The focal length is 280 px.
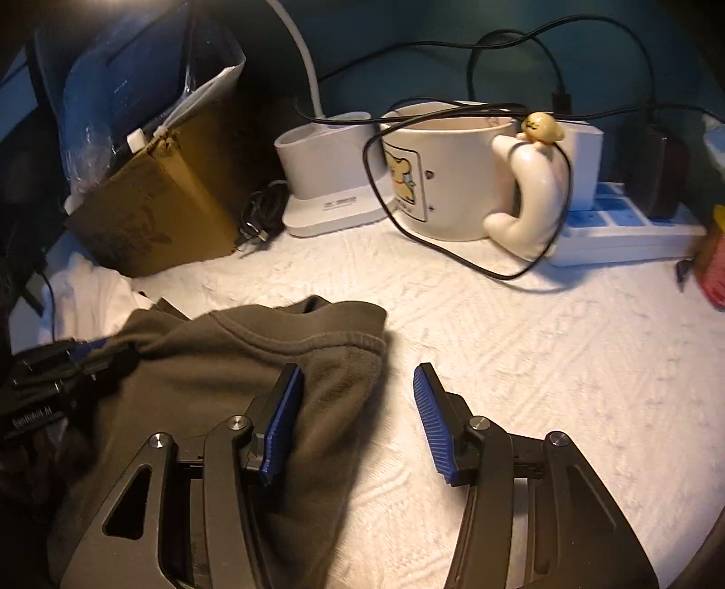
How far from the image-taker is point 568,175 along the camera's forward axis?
108 millimetres

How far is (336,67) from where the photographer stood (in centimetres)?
18.8

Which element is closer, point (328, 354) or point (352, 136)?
point (328, 354)

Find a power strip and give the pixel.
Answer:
(625,227)

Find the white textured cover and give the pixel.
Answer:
(520, 363)

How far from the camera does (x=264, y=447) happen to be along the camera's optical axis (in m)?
0.07

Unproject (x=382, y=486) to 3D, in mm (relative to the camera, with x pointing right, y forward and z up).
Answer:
(10, 99, -82)

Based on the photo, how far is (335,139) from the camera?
208mm

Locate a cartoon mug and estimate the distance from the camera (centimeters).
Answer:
(443, 181), 15.4 centimeters

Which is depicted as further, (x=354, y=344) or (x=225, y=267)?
(x=225, y=267)

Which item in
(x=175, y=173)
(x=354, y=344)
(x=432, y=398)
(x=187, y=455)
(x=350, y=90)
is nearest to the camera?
(x=187, y=455)

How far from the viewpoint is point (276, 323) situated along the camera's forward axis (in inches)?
5.62

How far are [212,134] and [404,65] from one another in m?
0.18

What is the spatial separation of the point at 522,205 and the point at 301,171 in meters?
0.18

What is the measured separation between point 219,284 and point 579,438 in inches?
10.48

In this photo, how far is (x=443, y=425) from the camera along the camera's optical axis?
0.08 meters

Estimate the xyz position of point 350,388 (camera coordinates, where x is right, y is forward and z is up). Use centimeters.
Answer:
(-0.4, 11.2, -3.9)

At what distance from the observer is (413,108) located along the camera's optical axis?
0.17m

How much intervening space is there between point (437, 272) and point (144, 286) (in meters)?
0.32

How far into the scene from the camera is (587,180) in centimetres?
11.9
